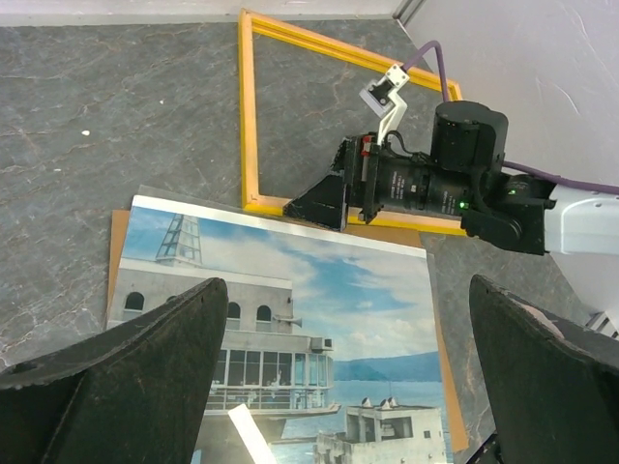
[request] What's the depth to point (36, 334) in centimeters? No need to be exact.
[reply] 39 centimetres
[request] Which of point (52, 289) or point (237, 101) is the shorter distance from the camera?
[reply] point (52, 289)
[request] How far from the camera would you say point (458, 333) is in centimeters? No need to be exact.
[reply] 58 centimetres
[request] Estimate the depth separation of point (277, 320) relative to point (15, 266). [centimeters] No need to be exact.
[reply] 7 centimetres
